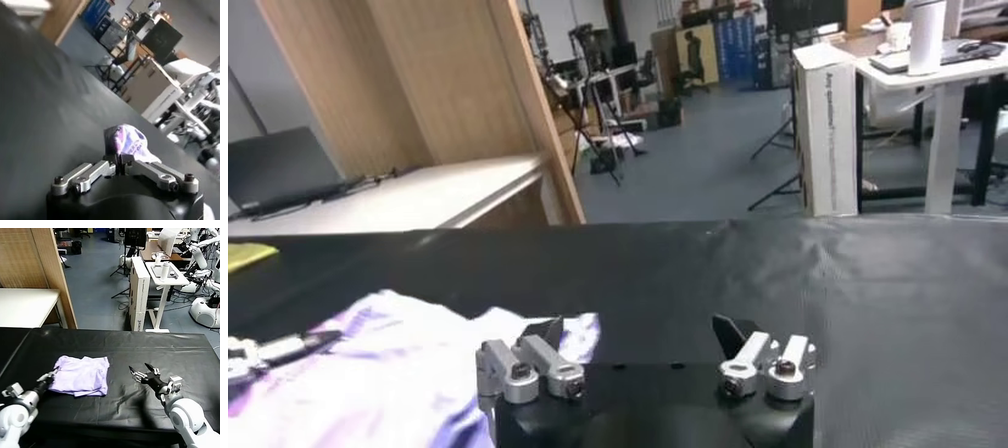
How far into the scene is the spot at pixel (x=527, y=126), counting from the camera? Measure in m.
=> 1.58 m.
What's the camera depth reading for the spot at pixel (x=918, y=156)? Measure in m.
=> 2.54 m.
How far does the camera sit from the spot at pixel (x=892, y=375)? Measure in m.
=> 0.28 m.
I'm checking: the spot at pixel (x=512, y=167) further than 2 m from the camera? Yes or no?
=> No.
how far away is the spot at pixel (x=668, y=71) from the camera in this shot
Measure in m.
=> 6.13 m.
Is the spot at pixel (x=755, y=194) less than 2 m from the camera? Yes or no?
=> No.
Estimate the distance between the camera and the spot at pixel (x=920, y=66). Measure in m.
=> 1.00 m.
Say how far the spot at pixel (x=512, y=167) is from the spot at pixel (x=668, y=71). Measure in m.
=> 5.49 m.
